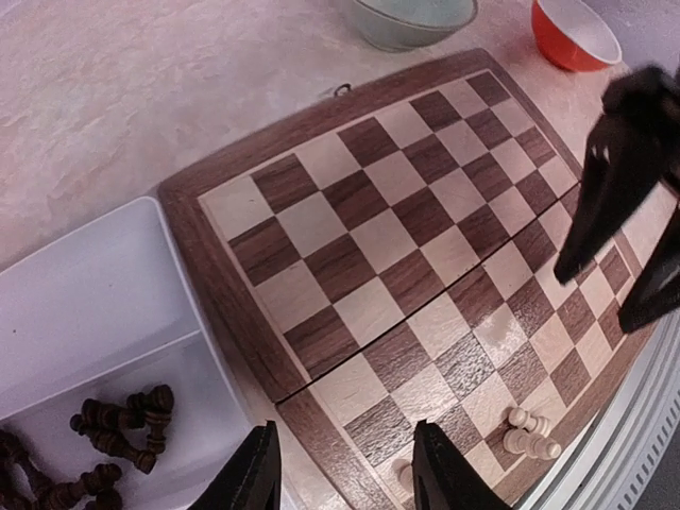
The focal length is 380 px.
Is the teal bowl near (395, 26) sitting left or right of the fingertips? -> right
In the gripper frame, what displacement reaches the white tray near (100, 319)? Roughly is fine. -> 151 mm left, then 36 mm down, then 99 mm forward
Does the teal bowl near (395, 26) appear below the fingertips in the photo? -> no
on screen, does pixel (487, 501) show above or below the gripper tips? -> below
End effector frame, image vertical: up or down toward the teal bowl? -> up
